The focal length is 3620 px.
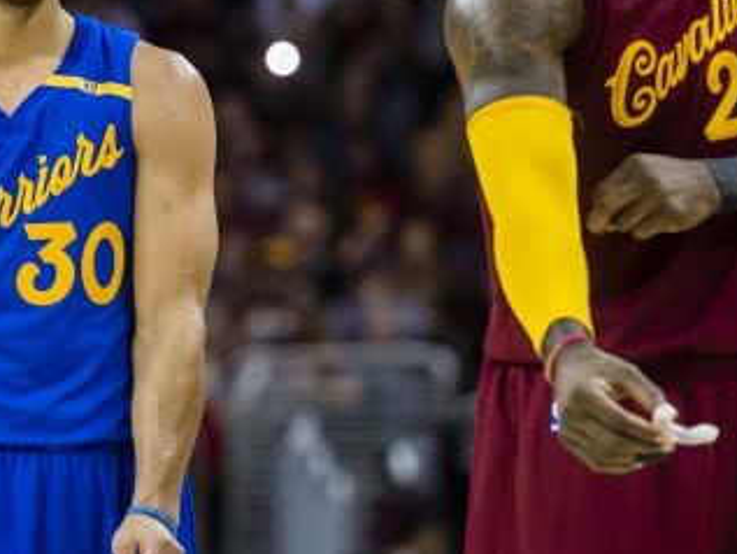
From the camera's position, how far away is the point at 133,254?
704 cm

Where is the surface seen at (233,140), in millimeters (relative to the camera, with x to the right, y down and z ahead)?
(-783, -790, 21007)

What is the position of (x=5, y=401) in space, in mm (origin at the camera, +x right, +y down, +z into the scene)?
(-698, 239, 6962)

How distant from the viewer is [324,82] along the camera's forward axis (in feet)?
70.7

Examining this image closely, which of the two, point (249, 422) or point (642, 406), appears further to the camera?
point (249, 422)

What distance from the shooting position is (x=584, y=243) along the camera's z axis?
705cm

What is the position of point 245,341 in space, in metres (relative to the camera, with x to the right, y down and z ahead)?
(-0.66, 0.34, 19.50)

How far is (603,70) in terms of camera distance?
7028 mm

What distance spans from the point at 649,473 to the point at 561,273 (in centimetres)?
53

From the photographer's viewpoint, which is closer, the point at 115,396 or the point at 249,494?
the point at 115,396

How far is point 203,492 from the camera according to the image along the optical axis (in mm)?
19094

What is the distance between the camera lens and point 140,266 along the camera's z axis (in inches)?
276

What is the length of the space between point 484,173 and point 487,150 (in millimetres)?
58

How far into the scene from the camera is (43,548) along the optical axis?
6.96m

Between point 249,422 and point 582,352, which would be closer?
point 582,352

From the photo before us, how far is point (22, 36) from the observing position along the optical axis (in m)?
7.14

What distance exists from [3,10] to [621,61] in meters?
1.22

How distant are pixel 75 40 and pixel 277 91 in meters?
14.3

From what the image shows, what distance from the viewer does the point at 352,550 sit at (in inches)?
717

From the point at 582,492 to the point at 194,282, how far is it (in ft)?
2.80

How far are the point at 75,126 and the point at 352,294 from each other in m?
13.0
